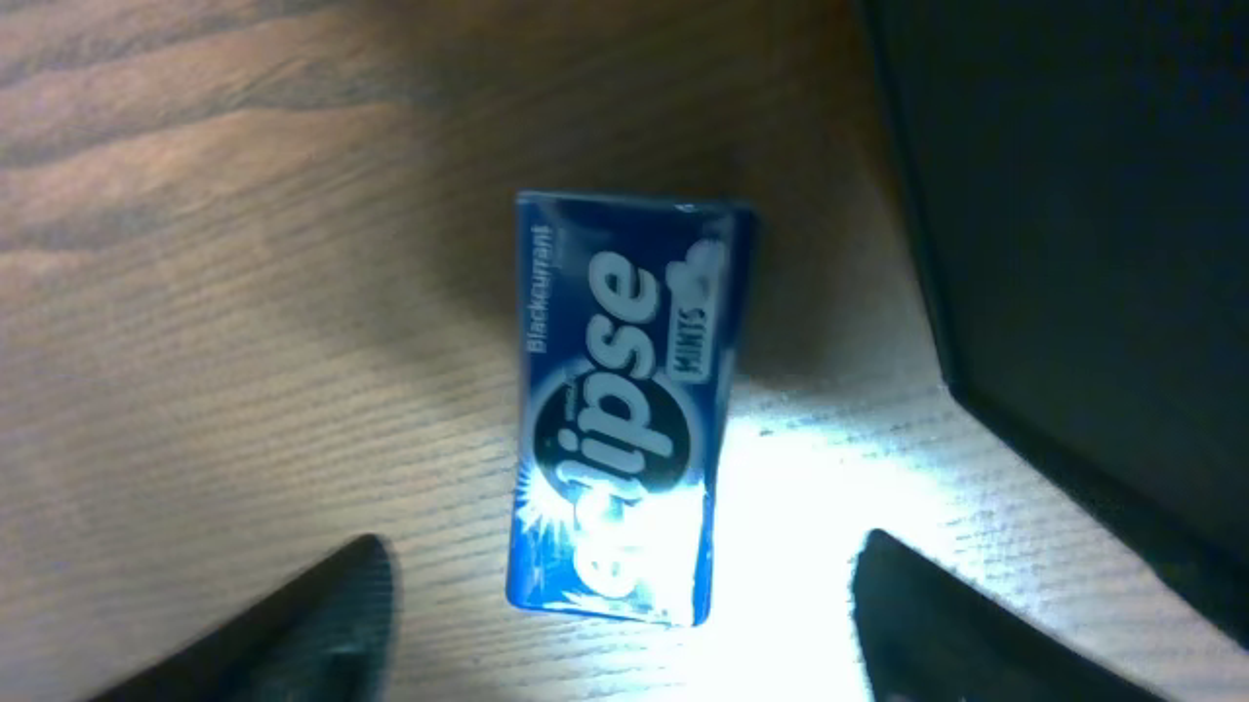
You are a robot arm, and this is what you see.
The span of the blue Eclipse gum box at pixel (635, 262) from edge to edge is 3.3cm.
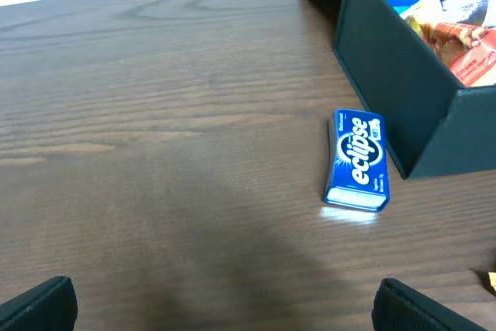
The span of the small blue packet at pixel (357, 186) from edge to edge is 3.7cm.
